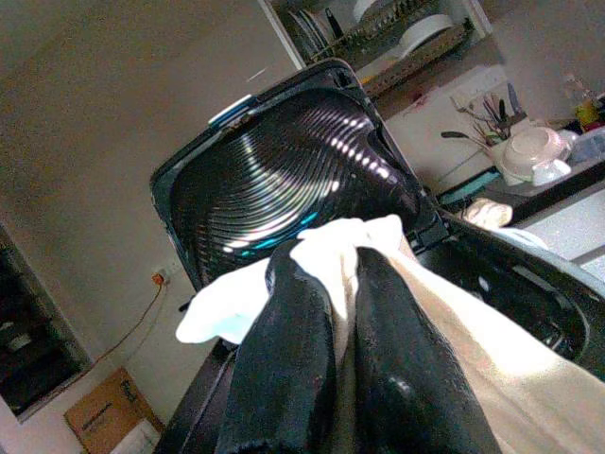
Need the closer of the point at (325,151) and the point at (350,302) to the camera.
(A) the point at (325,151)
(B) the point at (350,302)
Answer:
(B) the point at (350,302)
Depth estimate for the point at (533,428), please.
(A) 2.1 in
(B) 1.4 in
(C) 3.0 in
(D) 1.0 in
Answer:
(C) 3.0 in
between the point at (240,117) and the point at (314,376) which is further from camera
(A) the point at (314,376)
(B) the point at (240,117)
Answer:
(B) the point at (240,117)
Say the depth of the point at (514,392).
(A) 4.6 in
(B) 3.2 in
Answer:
(B) 3.2 in
